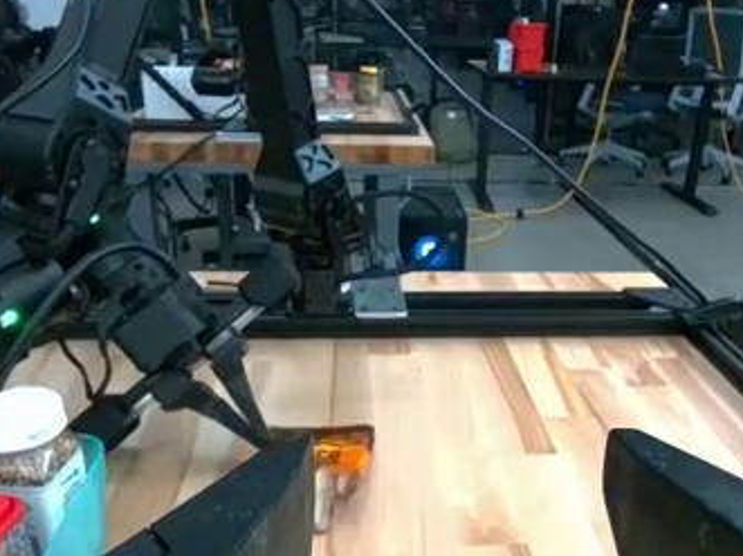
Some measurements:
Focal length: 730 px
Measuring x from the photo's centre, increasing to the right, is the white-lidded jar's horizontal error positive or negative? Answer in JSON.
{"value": "negative"}
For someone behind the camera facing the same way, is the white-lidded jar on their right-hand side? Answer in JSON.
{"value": "no"}
